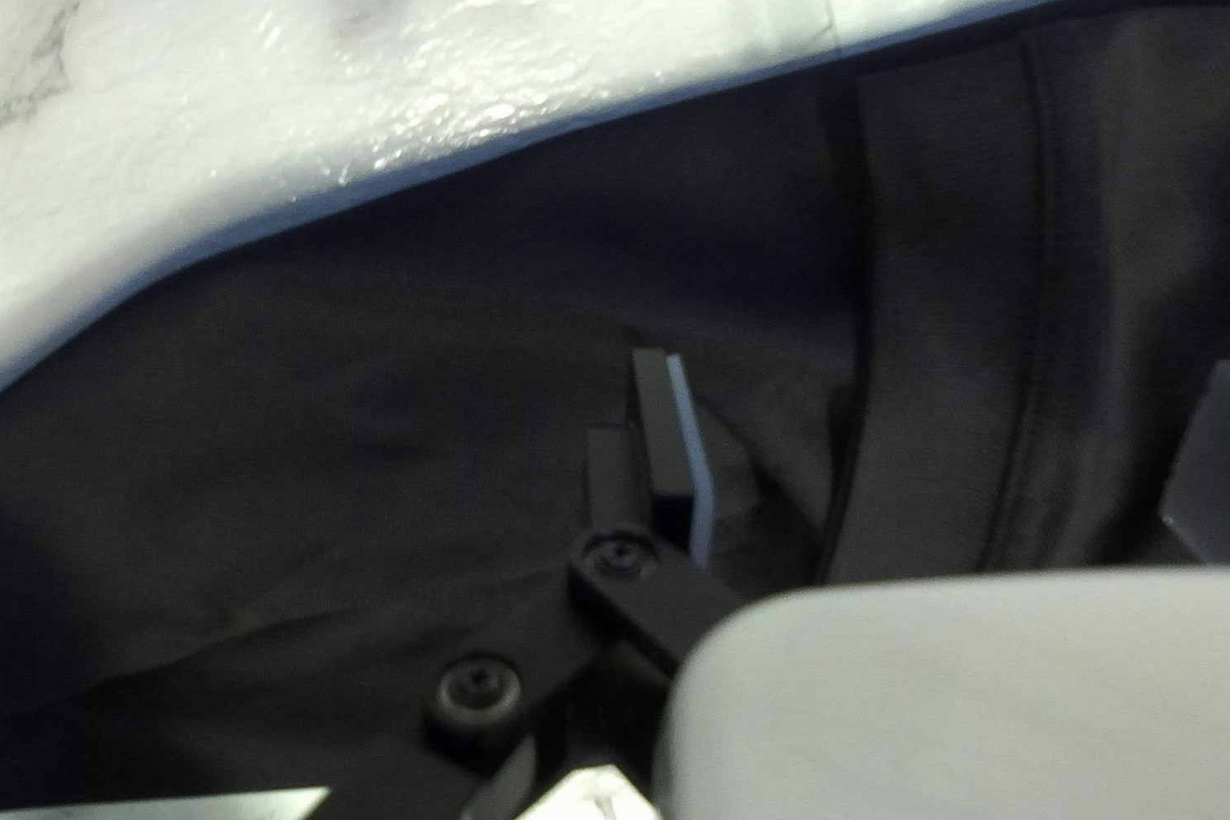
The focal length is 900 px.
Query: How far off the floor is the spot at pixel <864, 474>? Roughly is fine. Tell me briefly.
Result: Relative to the floor, the height of the spot at pixel <864, 474> is 3cm.
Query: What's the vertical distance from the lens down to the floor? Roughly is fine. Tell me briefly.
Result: The lens's height over the floor is 20cm.
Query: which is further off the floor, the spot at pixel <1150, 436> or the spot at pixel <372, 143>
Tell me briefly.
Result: The one that's higher is the spot at pixel <1150, 436>.
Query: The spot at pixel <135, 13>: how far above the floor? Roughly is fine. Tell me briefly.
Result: The spot at pixel <135, 13> is 0cm above the floor.
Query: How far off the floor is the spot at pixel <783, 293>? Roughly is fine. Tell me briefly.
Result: Relative to the floor, the height of the spot at pixel <783, 293> is 2cm.
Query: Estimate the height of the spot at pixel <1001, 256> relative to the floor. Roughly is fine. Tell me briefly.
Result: Measured up from the floor, the spot at pixel <1001, 256> is at 2cm.
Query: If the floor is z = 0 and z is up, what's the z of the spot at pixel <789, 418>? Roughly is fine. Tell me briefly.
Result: Relative to the floor, the height of the spot at pixel <789, 418> is 2cm.
